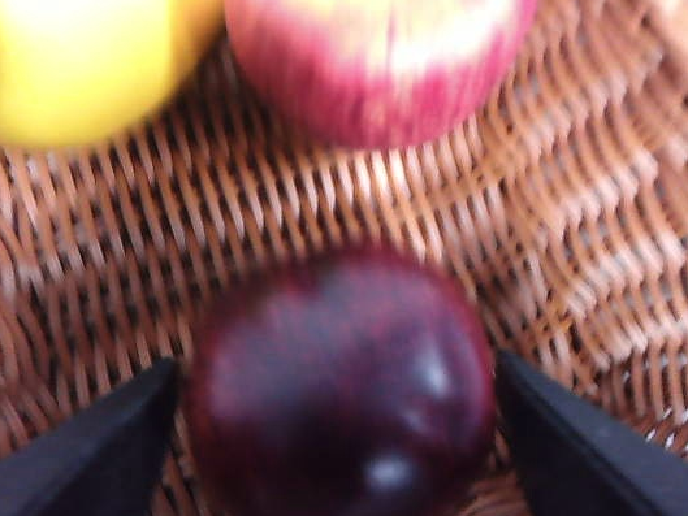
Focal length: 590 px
Q: how much do we shift the wrist sideways to center the fingers on the banana
[centimetres] Number only. Positive means left.
A: +5.0
Q: Does the wicker basket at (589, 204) lie closer than 4cm to the tips of the claw?
A: nope
Q: What movement along the gripper's own three axes takes its tips to the red apple? [centimetres] Number only. Positive means left and up and forward.
A: [-0.7, +6.9, +1.1]
Q: I need to know whether the plum is less than 1.5cm from the hand's fingertips.
A: nope
